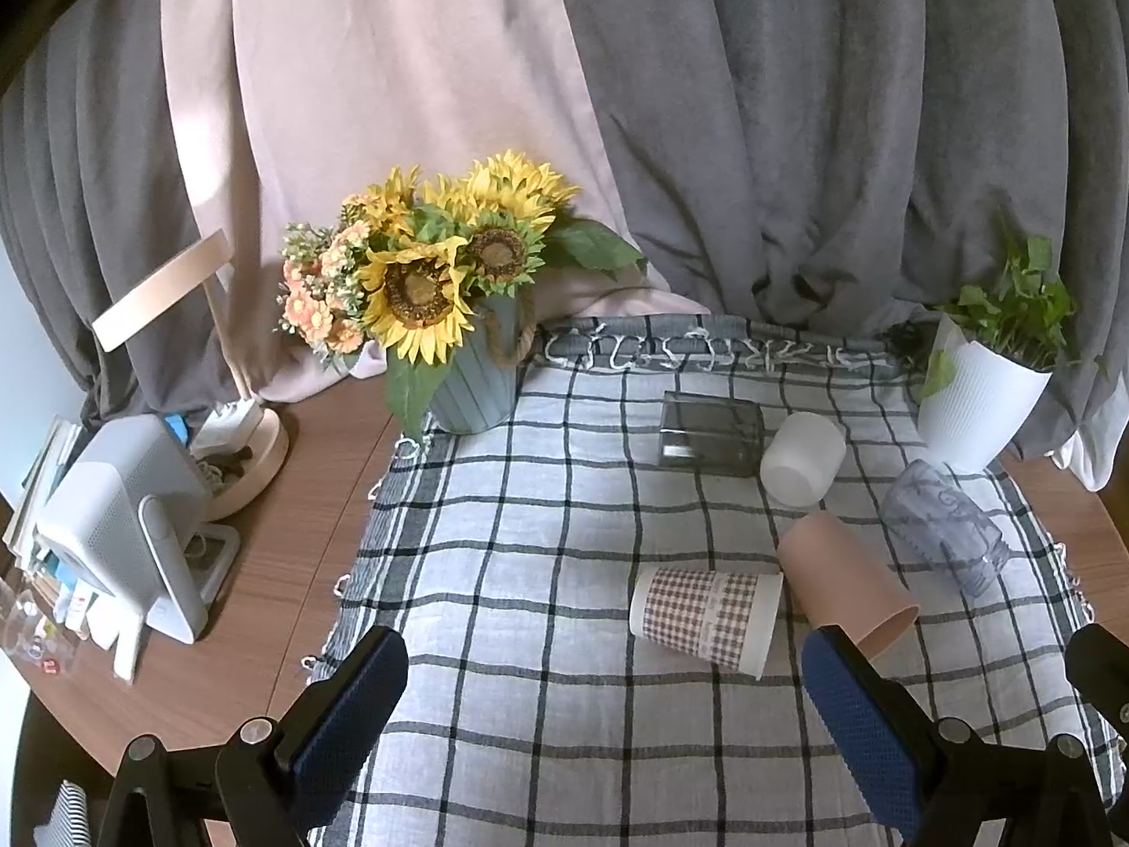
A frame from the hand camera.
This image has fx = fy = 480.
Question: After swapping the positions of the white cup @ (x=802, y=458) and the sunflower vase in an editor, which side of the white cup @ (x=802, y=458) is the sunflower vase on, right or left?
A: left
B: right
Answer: B

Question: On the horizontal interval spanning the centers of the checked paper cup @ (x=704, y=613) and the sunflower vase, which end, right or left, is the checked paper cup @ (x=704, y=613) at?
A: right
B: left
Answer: A

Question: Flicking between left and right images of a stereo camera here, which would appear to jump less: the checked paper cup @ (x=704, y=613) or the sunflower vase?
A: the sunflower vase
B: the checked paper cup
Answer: A

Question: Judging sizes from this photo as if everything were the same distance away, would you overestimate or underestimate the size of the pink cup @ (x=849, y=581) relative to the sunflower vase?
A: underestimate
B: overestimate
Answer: B

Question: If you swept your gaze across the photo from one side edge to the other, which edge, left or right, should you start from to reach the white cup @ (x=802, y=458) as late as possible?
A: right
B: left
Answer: B

